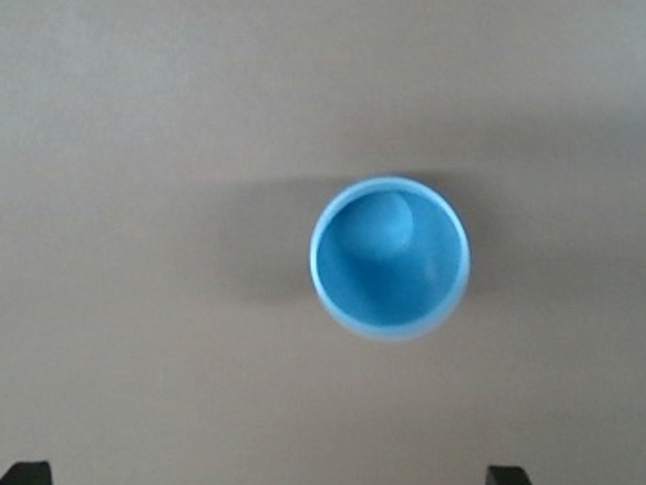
line length the spot at pixel (292,233) to the spot at pixel (57,252) (cm): 15
blue cup (x, y): (393,254)
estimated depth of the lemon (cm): Can't see any lemon.
